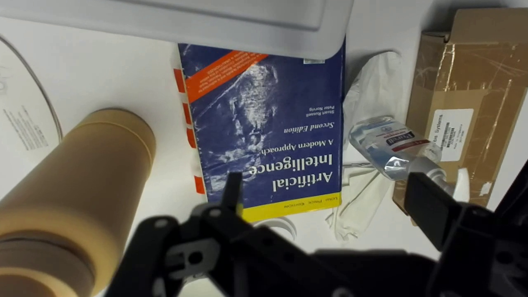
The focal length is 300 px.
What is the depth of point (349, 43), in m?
0.378
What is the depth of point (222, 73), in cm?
32.3
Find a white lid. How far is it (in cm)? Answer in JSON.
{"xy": [295, 28], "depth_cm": 24.3}
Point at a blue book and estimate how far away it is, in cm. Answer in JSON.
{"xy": [266, 97], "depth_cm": 34.4}
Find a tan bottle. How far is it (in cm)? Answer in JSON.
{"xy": [68, 207], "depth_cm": 19.8}
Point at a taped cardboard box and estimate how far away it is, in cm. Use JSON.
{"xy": [470, 83], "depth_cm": 37.6}
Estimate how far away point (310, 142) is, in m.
0.379
